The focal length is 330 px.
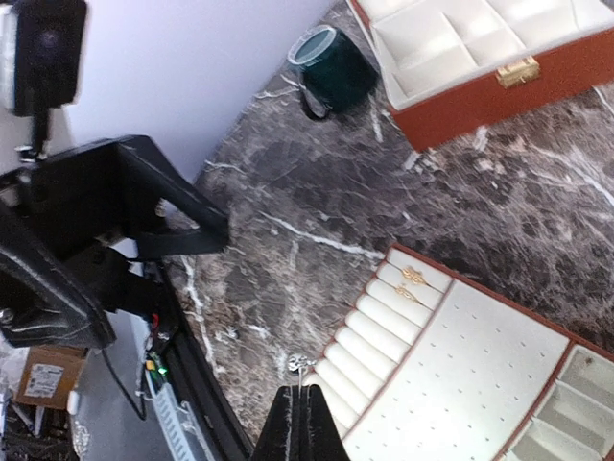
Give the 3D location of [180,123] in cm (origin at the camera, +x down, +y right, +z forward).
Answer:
(-21.5, -23.4, 60.7)

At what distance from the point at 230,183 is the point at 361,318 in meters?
0.34

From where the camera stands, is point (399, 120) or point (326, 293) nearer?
point (399, 120)

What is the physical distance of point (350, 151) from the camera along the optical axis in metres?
0.36

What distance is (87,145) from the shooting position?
146 millimetres

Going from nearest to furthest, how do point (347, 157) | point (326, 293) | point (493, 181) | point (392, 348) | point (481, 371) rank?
point (481, 371)
point (392, 348)
point (493, 181)
point (326, 293)
point (347, 157)

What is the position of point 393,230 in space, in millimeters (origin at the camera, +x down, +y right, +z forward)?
(0, 84, 280)

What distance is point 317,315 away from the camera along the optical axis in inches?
11.60

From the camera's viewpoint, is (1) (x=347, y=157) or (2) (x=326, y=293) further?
(1) (x=347, y=157)

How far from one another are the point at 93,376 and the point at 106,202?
0.65m

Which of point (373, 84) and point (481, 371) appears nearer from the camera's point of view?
point (481, 371)

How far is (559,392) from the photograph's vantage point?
0.420 feet

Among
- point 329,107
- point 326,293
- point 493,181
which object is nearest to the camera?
point 493,181

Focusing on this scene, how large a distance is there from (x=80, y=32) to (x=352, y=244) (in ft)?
0.88

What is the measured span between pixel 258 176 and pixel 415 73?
0.26 m

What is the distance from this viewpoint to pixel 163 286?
49.7 centimetres

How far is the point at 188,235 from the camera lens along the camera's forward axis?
0.14 meters

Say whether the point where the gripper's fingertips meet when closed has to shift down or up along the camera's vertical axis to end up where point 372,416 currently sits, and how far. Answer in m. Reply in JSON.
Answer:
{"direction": "down", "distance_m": 0.074}

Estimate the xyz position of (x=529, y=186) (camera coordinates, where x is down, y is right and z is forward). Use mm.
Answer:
(-34, 179, 210)

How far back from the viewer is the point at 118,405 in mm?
459

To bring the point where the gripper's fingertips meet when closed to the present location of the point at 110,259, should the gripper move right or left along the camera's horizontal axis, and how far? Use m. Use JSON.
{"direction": "left", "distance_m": 0.102}

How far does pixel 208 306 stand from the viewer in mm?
409

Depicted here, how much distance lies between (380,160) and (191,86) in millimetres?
451

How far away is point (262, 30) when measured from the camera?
0.61 metres

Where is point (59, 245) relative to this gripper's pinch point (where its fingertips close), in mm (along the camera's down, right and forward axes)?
(-45, -119, 41)

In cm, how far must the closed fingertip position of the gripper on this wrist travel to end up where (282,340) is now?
22.1

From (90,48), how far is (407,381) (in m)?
0.68
